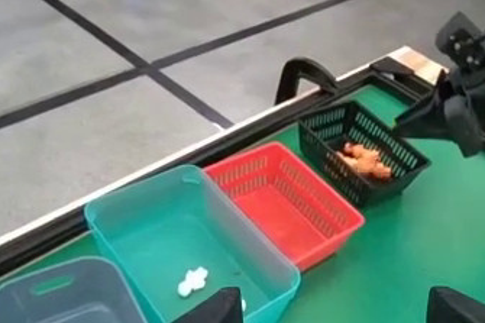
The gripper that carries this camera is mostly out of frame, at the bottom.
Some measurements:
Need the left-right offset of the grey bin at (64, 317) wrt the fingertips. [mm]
left: 216
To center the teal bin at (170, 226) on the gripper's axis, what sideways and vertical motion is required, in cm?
left: 14.5; down: 11.7
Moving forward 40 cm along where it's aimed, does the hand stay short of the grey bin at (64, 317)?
no
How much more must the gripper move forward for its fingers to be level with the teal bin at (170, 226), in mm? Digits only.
386
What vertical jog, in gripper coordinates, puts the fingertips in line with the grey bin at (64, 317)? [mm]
down: 163
